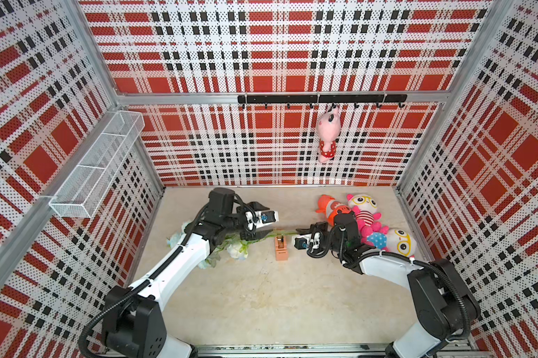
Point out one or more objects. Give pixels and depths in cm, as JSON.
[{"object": "pink hanging plush toy", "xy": [328, 124], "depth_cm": 91.4}, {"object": "black hook rail", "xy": [243, 99], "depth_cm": 89.4}, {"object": "white wire mesh basket", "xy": [120, 135], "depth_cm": 79.6}]
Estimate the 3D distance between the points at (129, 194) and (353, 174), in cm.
100.1
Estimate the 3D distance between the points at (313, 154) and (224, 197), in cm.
65.1
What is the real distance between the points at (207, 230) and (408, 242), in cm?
75.0
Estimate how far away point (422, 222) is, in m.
1.13
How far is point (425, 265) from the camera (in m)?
0.51
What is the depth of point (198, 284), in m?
0.93
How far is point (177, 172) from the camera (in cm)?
121.1
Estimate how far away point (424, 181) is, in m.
1.11
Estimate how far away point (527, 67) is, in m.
0.67
